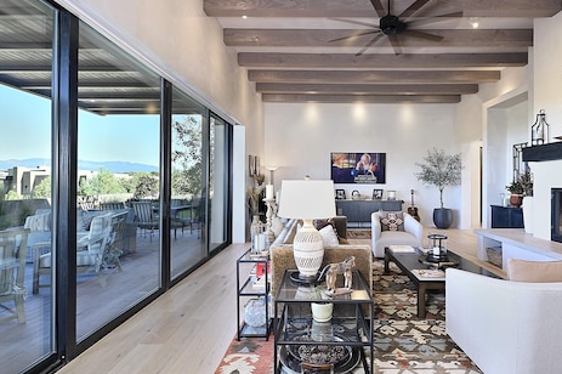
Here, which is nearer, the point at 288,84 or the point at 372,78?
the point at 372,78

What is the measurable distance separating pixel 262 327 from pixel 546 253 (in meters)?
3.44

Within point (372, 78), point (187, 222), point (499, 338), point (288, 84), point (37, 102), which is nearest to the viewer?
point (499, 338)

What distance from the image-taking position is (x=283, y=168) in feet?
33.5

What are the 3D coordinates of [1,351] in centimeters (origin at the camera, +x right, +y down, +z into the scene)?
(-162, 97, 229)

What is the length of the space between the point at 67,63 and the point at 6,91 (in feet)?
1.90

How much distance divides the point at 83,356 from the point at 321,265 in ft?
6.10

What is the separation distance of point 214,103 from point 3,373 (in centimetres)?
406

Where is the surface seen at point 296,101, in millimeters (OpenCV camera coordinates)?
(460, -2306, 9760)

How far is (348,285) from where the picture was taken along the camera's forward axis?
7.69 ft

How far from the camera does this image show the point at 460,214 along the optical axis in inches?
372

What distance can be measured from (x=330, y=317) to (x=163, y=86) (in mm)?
3136

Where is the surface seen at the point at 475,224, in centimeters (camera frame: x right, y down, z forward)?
(539, 102, 958)

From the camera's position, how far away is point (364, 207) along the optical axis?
960 centimetres

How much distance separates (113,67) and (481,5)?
14.3ft

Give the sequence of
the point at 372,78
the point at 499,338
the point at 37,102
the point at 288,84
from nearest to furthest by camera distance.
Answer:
the point at 499,338, the point at 37,102, the point at 372,78, the point at 288,84

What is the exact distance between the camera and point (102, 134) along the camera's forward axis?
10.5ft

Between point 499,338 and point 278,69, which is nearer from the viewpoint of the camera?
point 499,338

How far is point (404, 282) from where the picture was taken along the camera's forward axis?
4.44m

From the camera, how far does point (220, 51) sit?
572 centimetres

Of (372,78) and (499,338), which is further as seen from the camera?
(372,78)

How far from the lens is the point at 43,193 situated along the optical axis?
2.54 metres

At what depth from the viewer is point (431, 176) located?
9589mm
